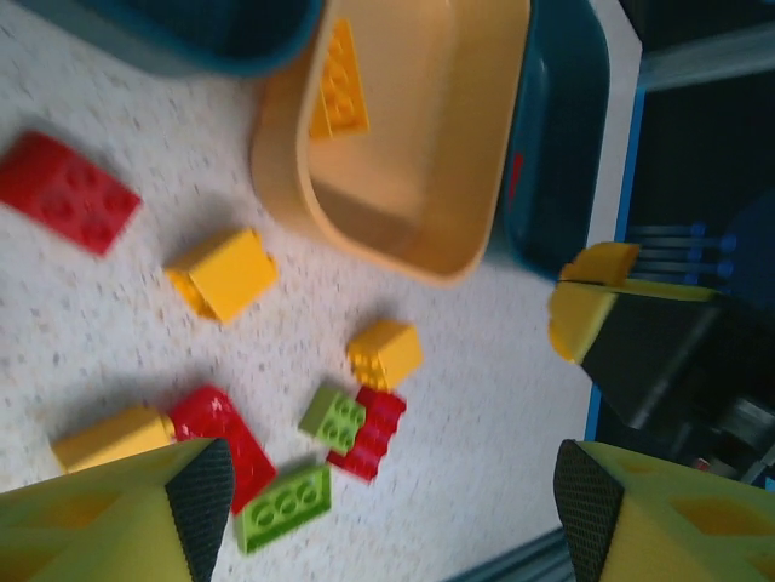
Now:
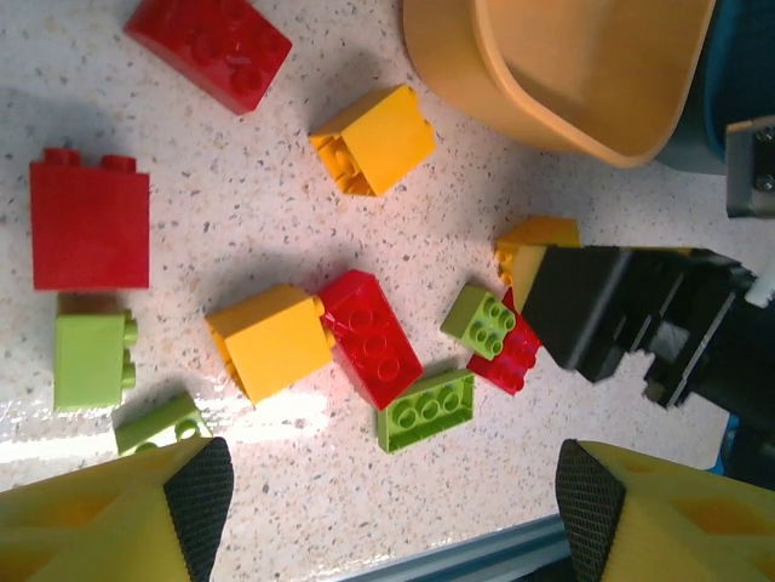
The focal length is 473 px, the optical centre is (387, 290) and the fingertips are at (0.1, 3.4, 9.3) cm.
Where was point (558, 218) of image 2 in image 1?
[403, 320]
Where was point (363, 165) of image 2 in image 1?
[209, 297]
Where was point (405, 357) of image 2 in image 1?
[258, 461]
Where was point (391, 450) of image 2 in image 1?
[250, 550]
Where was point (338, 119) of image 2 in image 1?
[190, 255]
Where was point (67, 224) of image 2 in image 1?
out of view
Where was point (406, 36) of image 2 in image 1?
[254, 182]
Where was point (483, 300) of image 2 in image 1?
[335, 399]
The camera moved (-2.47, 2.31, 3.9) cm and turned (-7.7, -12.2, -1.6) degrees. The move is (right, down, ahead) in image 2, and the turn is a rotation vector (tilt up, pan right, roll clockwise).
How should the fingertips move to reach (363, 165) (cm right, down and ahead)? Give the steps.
Same point in image 1: (209, 297)
Lens distortion: small
With the camera's turn undone = (209, 297) rotated by (7.7, 12.2, 1.6) degrees = (317, 231)
Disparity in y = 231 - 165 = 66 px
Pixels from centre = 231 - 290 = -59 px
Depth = (focal length * move down - pixels from centre * move ahead) / disparity = (473 * 2.31 - (-59) * 3.9) / 66 = (1092.63 - (-230.1)) / 66 = 1322.73 / 66 = 20.0 cm
Right of the camera = (x - centre x) * depth / focal length = (363 - 387) * 20.0 / 473 = -1.0 cm
Down from the camera = (y - centre y) * depth / focal length = (165 - 290) * 20.0 / 473 = -5.3 cm
From the fingertips = (right, down, depth) - fingertips = (-1.0, -5.3, 20.0) - (0.1, 3.4, 9.3) = (-1.1, -8.7, 10.7) cm
Is that point where the fingertips would close? no
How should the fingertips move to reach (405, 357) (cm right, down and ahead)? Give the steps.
Same point in image 1: (258, 461)
Lens distortion: small
With the camera's turn undone = (258, 461) rotated by (7.7, 12.2, 1.6) degrees = (361, 385)
Disparity in x = 361 - 405 = -44 px
Pixels from centre = 361 - 387 = -26 px
Depth = (focal length * move right - pixels from centre * move ahead) / disparity = (473 * (-2.47) - (-26) * 3.9) / (-44) = (-1168.31 - (-101.4)) / (-44) = -1066.91 / (-44) = 24.2 cm
Right of the camera = (x - centre x) * depth / focal length = (405 - 387) * 24.2 / 473 = 0.9 cm
Down from the camera = (y - centre y) * depth / focal length = (357 - 290) * 24.2 / 473 = 3.4 cm
From the fingertips = (right, down, depth) - fingertips = (0.9, 3.4, 24.2) - (0.1, 3.4, 9.3) = (0.8, 0.0, 14.9) cm
Is that point where the fingertips would close? no
